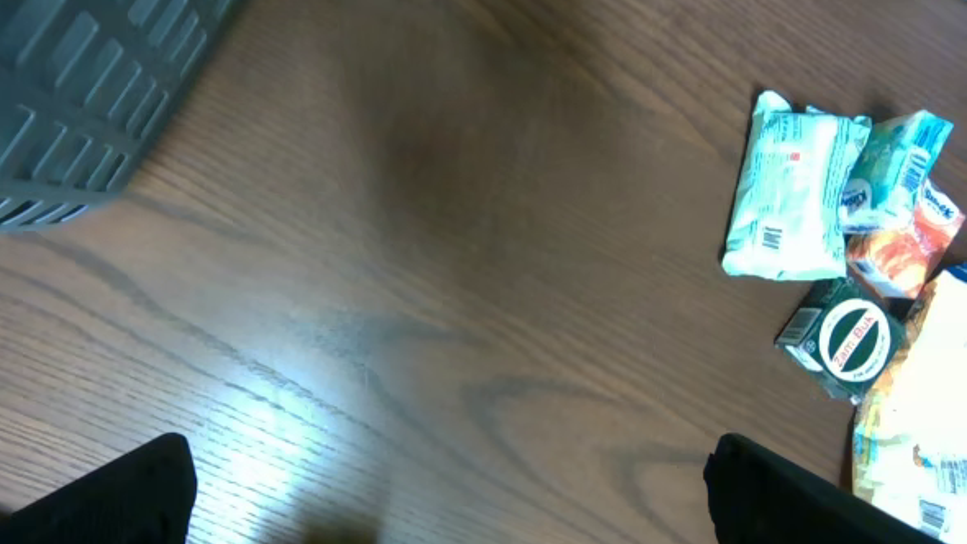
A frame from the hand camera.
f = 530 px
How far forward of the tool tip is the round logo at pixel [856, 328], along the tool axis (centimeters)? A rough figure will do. 24 cm.
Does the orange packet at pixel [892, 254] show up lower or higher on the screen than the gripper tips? Higher.
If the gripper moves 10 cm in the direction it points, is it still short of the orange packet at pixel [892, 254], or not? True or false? True.
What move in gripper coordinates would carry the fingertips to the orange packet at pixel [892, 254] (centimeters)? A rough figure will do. Right 30 cm, down 7 cm, forward 25 cm.
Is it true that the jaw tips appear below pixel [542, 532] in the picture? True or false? False.
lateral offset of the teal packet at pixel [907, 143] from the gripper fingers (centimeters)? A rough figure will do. Right 29 cm.
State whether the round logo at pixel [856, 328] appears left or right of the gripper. Right.
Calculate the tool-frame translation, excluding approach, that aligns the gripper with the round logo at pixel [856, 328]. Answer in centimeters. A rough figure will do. Right 28 cm, down 12 cm.
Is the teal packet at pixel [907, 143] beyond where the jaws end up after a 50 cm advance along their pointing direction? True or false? False.
